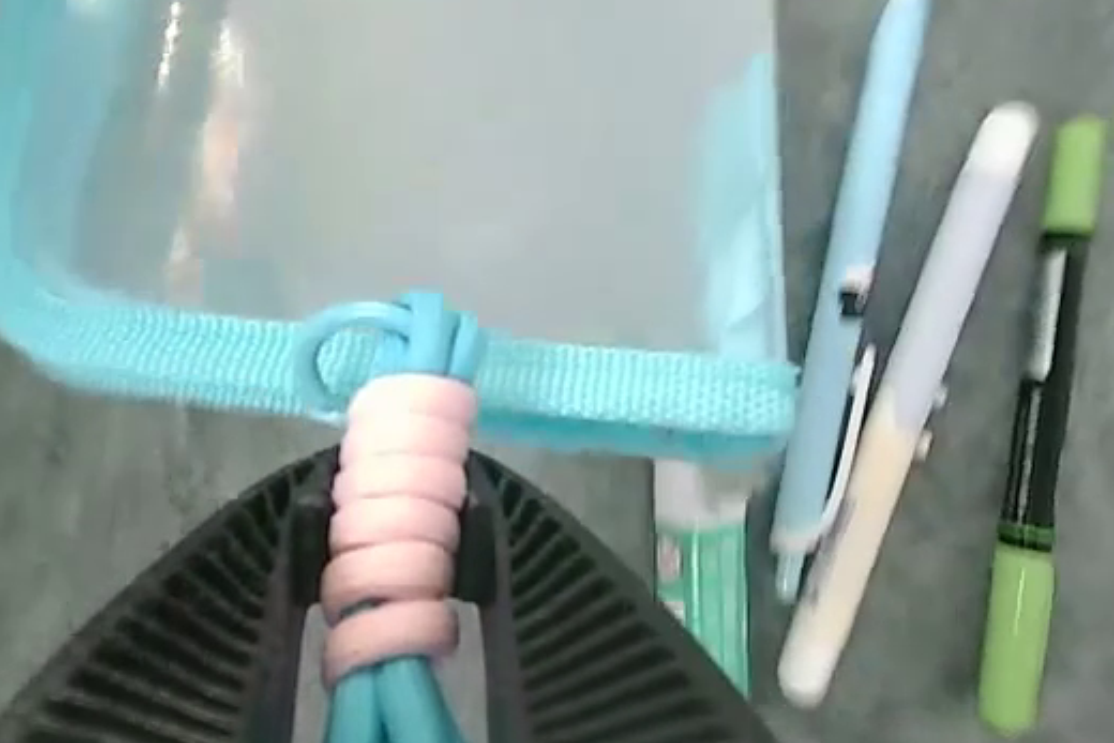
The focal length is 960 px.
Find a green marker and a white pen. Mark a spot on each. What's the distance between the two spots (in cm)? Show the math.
Green marker: at (1035, 435), depth ~ 22.3 cm
White pen: at (913, 414), depth ~ 22.3 cm
Gap in the image plane ~ 2.9 cm
Depth gap = 22.3 - 22.3 = 0.0 cm
Distance = sqrt(gap in the image plane**2 + depth gap**2) = sqrt(2.9**2 + 0.0**2) = 2.9 cm
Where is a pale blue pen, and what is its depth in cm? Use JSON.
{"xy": [851, 264], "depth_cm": 22.4}
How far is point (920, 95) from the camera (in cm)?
23.1
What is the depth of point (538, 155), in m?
0.227
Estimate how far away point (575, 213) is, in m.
0.226
